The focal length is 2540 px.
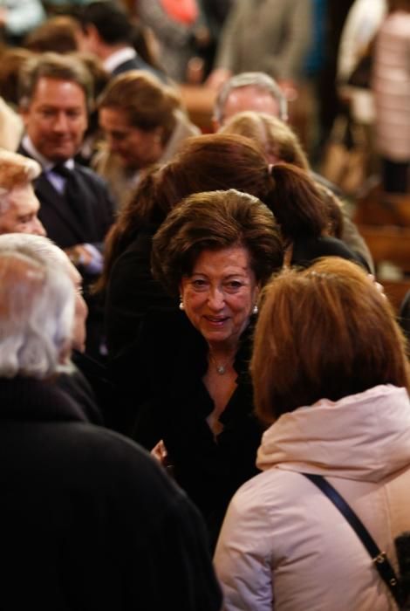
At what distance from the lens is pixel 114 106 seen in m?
11.3

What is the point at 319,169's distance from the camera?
22.9m

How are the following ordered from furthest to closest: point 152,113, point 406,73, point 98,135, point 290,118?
point 290,118
point 406,73
point 98,135
point 152,113

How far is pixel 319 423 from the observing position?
5145 millimetres

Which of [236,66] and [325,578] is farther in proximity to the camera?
[236,66]

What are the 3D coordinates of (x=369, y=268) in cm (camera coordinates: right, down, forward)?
(56, -13, 862)

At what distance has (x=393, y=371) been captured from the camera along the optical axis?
17.5ft

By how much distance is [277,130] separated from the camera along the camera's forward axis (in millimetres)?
9133

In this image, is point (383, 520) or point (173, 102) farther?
point (173, 102)

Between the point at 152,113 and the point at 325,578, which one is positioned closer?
the point at 325,578

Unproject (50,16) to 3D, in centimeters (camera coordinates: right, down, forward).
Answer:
(-139, -259, 2272)

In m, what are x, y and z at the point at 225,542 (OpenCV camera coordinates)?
(0.04, 0.49, 5.29)

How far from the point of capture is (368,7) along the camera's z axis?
67.9 ft

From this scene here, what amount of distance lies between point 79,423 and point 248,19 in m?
16.2

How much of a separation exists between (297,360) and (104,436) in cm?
73

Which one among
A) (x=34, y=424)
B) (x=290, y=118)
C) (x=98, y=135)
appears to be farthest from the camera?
(x=290, y=118)

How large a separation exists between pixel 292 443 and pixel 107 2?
36.9 feet

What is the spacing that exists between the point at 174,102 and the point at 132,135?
1.49ft

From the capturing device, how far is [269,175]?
7.52m

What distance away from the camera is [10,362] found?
14.9 ft

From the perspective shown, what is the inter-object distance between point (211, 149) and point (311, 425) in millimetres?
2330

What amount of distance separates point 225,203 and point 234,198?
72 mm

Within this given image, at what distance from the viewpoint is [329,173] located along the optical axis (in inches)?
904
